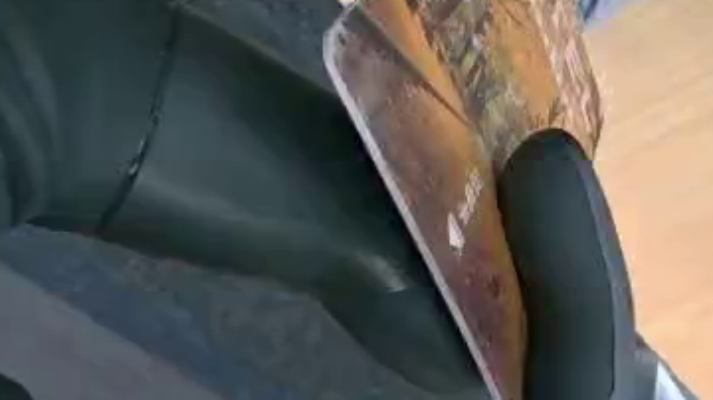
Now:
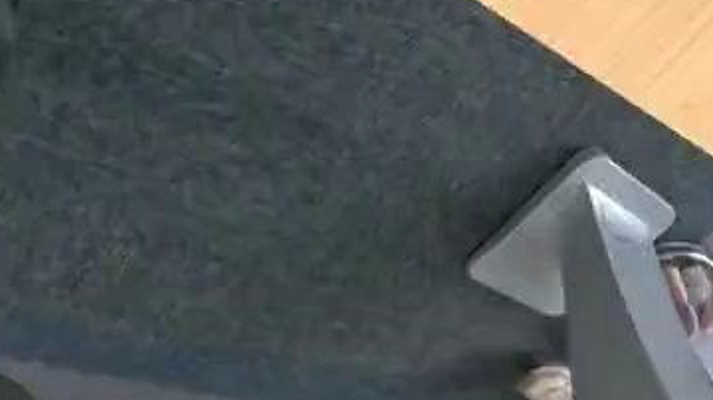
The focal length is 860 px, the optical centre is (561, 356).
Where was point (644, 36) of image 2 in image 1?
out of view
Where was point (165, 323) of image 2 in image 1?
[218, 327]
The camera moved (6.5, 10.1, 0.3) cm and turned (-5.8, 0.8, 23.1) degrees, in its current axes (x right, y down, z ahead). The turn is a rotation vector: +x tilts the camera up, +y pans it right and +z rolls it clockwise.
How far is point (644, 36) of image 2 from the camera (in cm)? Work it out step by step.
Match in image 1: out of view, so can't triangulate
Estimated depth ~ 41.6 cm
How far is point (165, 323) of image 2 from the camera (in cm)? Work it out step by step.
Match in image 1: (218, 327)
Lens distortion: small
Corrected for the turn = (218, 327) rotated by (5.8, -0.8, -23.1) degrees = (203, 382)
Shift in y = 382 - 323 = 59 px
Pixels from centre = 382 - 356 = 26 px
Depth = (focal length * move down - pixels from centre * move ahead) / shift = (860 * 10.1 - 26 * 0.3) / 59 = (8686 - 7.8) / 59 = 8678.2 / 59 = 147.1 cm
